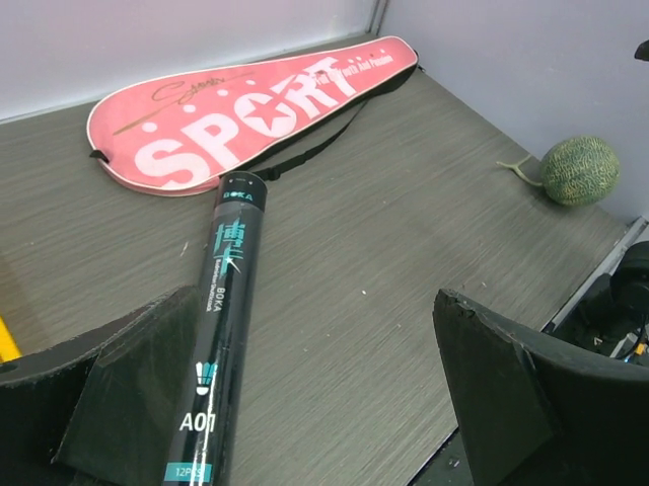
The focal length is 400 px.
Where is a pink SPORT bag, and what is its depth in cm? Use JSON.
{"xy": [167, 134], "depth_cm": 57.7}
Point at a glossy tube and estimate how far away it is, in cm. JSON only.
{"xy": [199, 461], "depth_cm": 32.6}
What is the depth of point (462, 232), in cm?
62.9
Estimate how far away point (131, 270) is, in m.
0.48
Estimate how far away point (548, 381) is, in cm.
7.4
